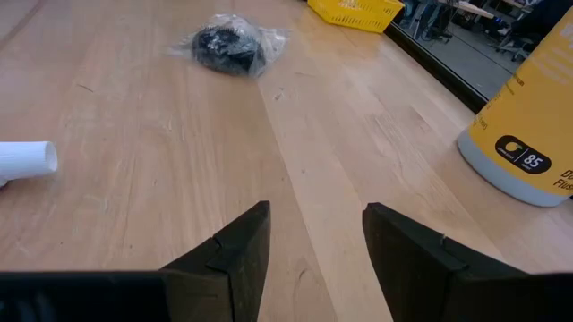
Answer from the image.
The white tube seen at (29,157) lies to the gripper's left.
Measured along the approach axis, the fingertips are short of the white tube seen at (29,157) by 27 millimetres.
The up/down move of the end effector in its own frame that lines it up with the white tube seen at (29,157) is 12 millimetres up.
